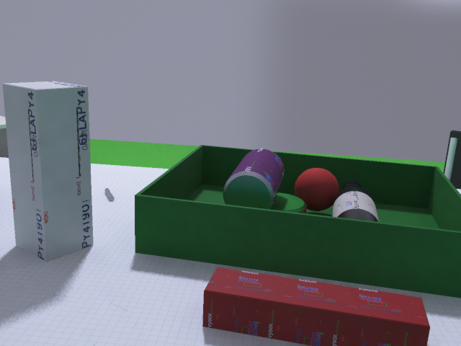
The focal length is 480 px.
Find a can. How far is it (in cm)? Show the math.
Position in the image: (255, 180)
Edge pixels: (233, 171), (278, 189)
Apparent size = √((278 - 233)² + (189 - 171)²) = 48 px
Physical size ≈ 6.4 cm
Depth = focal length · physical size / apparent size = 480 · 6.4 / 48 = 64.0 cm
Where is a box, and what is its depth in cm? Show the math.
Position in the image: (312, 311)
Edge pixels: (203, 297), (429, 330)
Apparent size = √((429 - 203)² + (330 - 297)²) = 228 px
Physical size ≈ 19.5 cm
Depth = focal length · physical size / apparent size = 480 · 19.5 / 228 = 41.1 cm
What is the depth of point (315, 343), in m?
0.43
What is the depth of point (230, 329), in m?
0.44
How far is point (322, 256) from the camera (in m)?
0.55
